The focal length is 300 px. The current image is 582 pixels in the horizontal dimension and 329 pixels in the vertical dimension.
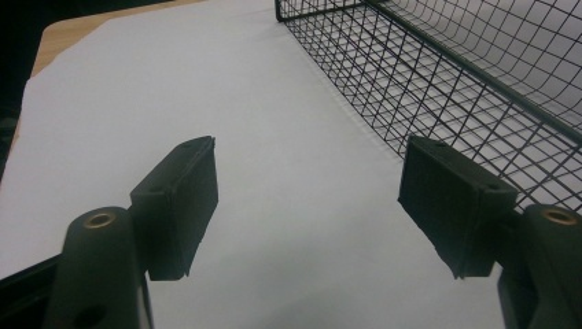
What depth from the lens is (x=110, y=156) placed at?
20.1 cm

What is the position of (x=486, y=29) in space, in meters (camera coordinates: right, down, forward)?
(0.213, -0.148, 0.322)

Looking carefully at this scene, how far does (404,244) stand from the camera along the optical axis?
0.515ft

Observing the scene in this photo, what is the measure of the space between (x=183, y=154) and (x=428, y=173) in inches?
3.00

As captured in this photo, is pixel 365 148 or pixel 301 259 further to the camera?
pixel 365 148

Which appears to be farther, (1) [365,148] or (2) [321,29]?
(2) [321,29]

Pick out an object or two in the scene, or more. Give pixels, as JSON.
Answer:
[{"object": "basket wall", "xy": [445, 67]}]

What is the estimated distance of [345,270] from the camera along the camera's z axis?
0.485 ft

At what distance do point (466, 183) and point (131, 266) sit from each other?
79mm

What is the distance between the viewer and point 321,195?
179 mm

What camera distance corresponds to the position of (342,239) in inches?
6.27

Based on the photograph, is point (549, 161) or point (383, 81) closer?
point (549, 161)

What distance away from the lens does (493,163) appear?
19.1 centimetres

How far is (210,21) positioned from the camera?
1.138 ft

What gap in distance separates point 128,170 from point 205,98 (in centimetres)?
8.6

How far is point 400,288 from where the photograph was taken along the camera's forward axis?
142 mm

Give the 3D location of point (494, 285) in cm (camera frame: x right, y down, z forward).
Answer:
(9.8, 5.8, 14.2)

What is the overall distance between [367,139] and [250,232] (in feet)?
0.346
